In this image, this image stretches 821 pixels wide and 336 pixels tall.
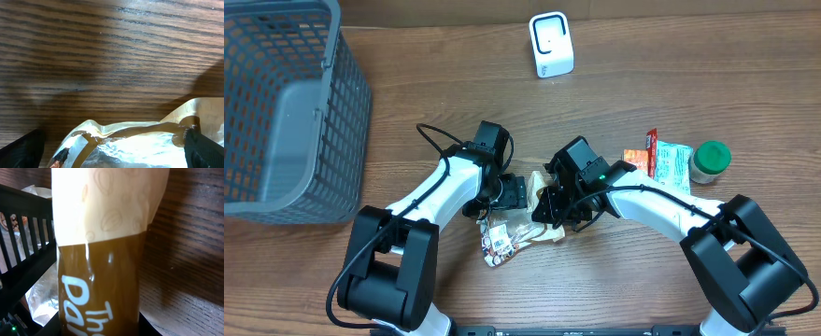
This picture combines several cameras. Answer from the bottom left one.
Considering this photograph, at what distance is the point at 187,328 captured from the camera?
102mm

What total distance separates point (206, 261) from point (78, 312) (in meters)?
0.070

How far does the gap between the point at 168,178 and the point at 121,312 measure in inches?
2.74

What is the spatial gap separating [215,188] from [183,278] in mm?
49

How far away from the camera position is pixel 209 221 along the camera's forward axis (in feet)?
0.249

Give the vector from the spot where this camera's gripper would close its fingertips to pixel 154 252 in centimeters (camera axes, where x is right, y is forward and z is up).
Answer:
(3.4, 0.3, 3.4)

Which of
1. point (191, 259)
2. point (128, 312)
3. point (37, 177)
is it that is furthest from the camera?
point (37, 177)

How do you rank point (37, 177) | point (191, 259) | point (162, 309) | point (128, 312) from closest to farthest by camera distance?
point (128, 312) → point (191, 259) → point (162, 309) → point (37, 177)

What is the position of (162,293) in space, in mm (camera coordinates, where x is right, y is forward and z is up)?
(34, 104, -28)

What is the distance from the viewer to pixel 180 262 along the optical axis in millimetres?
91

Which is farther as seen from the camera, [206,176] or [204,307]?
[204,307]

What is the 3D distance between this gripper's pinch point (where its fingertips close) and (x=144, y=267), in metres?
0.039

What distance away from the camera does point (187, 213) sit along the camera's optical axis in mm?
80

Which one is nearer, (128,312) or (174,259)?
(128,312)

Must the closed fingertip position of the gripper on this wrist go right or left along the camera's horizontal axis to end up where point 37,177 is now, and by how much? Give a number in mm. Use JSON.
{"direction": "left", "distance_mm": 65}

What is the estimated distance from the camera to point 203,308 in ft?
0.300

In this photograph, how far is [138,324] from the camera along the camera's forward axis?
0.207 ft

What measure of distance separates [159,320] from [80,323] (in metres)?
0.074

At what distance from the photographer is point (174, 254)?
0.298 feet

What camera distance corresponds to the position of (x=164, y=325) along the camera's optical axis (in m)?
0.111

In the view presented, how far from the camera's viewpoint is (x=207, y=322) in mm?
93

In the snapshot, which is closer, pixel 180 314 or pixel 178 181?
pixel 178 181

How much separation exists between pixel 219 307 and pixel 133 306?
2.11 inches

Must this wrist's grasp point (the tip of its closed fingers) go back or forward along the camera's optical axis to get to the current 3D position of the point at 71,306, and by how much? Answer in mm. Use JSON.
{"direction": "back", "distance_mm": 34}

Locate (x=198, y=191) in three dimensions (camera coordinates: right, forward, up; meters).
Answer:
(0.041, 0.074, 0.028)

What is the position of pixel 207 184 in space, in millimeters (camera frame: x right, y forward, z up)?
(43, 71, 31)
